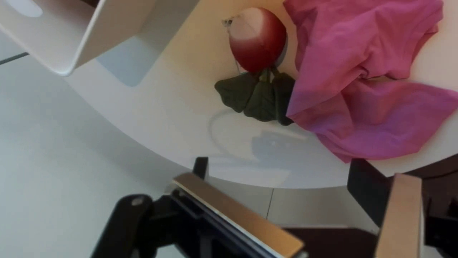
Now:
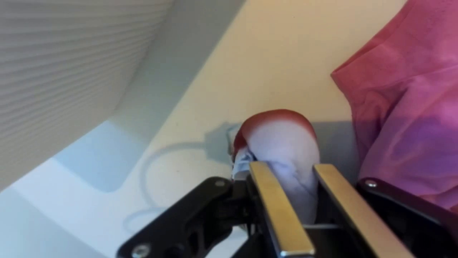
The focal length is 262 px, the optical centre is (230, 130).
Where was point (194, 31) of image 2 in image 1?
out of view
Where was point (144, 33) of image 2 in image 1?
out of view
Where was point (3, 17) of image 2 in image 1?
out of view
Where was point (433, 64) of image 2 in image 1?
out of view
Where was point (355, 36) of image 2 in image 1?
out of view
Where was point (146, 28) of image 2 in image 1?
out of view
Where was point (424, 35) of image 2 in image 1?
out of view
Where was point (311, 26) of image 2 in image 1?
out of view
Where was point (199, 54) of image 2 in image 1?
out of view
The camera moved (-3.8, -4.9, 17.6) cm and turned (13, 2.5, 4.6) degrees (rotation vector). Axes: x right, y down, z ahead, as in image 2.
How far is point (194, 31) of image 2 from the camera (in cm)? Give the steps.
Match in image 1: out of view, so can't triangulate
Depth ≈ 22.5 cm
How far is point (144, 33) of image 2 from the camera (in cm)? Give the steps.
Match in image 1: out of view, so can't triangulate
Depth ≈ 20.9 cm
